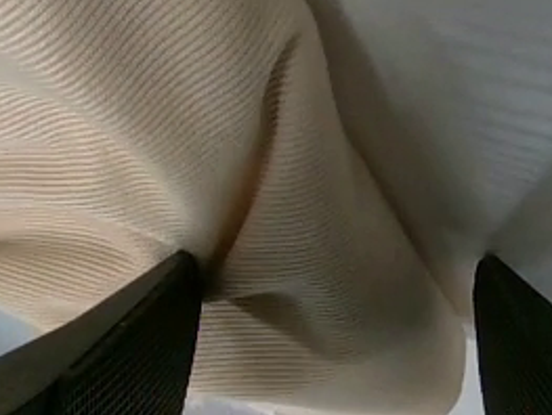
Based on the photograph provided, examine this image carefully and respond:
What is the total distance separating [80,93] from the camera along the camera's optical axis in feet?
0.365

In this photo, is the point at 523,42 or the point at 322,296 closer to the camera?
the point at 523,42

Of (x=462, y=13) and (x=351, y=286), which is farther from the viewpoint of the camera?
(x=351, y=286)

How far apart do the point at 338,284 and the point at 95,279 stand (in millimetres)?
54

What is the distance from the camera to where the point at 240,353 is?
151 millimetres

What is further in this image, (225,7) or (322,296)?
(322,296)

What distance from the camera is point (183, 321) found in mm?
137

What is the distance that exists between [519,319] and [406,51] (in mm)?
39

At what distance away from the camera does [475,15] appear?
0.304 feet

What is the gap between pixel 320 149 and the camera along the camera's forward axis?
0.397ft

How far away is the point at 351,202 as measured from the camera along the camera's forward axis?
130 millimetres

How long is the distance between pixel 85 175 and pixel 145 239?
1.6 centimetres

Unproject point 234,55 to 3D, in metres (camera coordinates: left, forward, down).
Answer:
(0.005, 0.107, -0.020)

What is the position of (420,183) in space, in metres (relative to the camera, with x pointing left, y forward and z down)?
(-0.023, 0.130, -0.004)

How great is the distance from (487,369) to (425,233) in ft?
0.087

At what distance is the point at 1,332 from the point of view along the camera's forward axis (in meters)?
0.504

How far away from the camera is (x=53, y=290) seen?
6.84 inches

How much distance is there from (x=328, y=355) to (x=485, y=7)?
0.076 m

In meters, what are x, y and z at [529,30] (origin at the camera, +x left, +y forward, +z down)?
(-0.029, 0.090, -0.020)

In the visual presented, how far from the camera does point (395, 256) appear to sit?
0.141m
